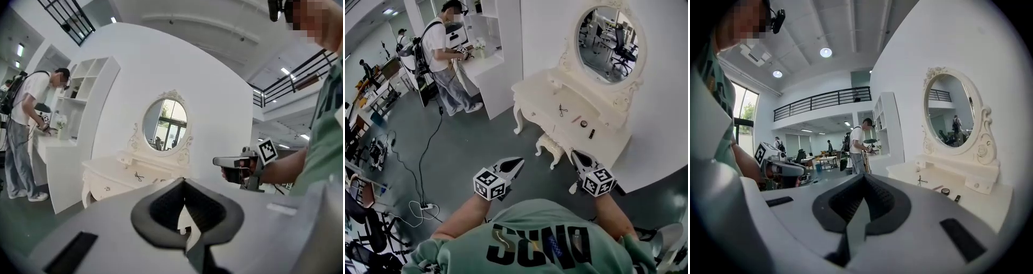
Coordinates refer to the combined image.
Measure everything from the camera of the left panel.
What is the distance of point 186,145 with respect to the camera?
0.93 metres

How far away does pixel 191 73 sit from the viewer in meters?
0.99

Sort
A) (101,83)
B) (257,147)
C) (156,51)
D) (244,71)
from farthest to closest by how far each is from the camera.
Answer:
(244,71)
(156,51)
(101,83)
(257,147)

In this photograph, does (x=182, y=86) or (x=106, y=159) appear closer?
(x=106, y=159)

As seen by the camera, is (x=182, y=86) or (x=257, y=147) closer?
(x=257, y=147)

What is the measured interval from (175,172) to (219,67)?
1.42 meters

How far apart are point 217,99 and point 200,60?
2.005 ft

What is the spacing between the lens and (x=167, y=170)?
0.88 meters

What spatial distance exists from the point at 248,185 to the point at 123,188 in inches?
26.75

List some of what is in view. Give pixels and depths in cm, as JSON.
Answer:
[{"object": "table", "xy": [115, 176], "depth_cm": 58.6}]

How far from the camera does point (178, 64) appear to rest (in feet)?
3.31

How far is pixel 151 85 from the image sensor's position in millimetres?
1017

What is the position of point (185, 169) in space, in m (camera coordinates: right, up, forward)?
(0.129, -0.325, 0.881)

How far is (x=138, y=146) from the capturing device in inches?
38.15

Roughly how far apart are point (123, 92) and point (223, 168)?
1281mm

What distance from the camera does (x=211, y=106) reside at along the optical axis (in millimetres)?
951

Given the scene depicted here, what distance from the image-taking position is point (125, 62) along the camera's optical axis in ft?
3.58

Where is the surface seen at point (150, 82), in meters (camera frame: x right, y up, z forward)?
(-0.263, 0.647, 1.021)
